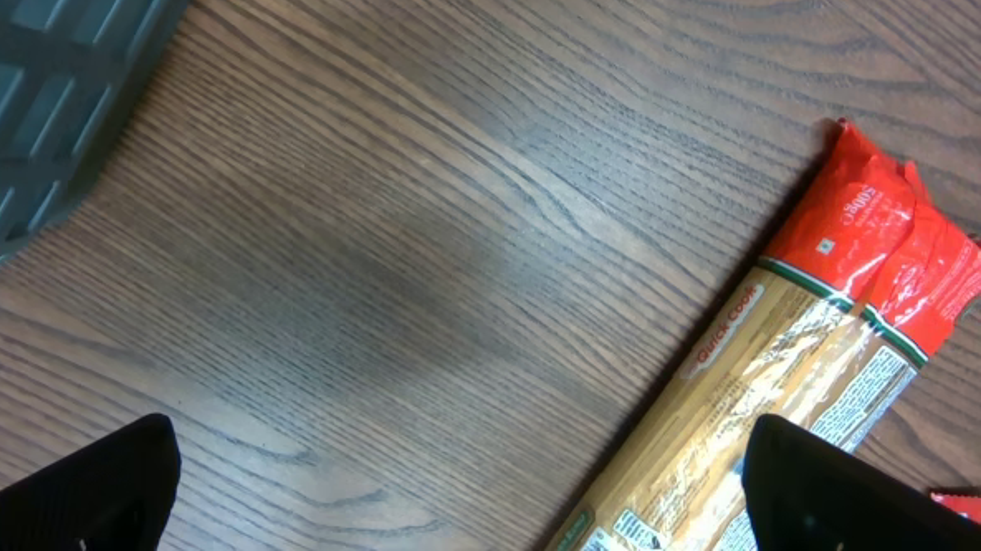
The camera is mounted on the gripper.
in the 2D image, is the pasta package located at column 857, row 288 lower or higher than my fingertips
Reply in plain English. The pasta package located at column 857, row 288 is higher in the 2D image.
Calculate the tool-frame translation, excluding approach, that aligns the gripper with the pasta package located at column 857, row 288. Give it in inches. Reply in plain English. To line the gripper up with the pasta package located at column 857, row 288 in its own frame, it should move 6.5 in to the right and 1.4 in down.
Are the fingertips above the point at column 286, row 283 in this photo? No.
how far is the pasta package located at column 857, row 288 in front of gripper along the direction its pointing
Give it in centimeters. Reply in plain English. Counting only the direction the gripper points, the pasta package located at column 857, row 288 is ahead of the jaw tips by 11.9 cm.
